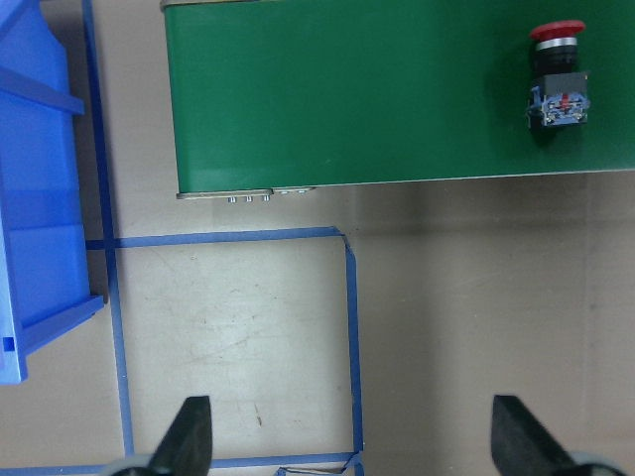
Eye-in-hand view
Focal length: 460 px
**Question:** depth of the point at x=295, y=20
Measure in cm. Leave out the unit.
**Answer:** 37.1

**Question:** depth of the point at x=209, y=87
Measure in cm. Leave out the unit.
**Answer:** 37.7

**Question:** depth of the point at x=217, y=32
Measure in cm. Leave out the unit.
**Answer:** 37.2

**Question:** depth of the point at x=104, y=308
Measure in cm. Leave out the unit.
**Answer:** 46.5

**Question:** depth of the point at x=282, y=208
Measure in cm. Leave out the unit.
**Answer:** 45.7

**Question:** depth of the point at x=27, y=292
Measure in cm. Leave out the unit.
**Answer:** 35.7

